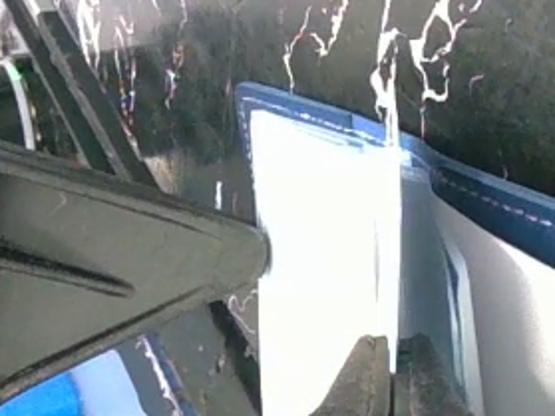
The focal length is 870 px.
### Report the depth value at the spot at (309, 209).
It's about 205 millimeters away.

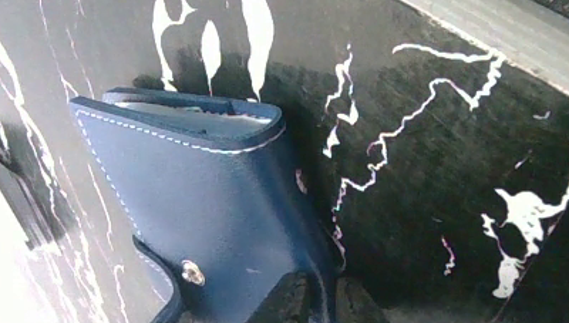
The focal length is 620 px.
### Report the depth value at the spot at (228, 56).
It's about 138 millimeters away.

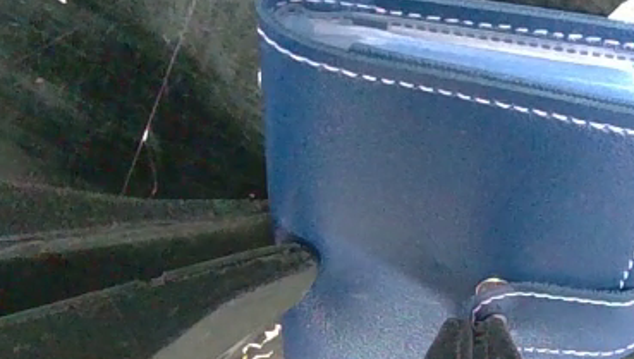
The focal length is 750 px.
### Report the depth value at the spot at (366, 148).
It's about 133 millimeters away.

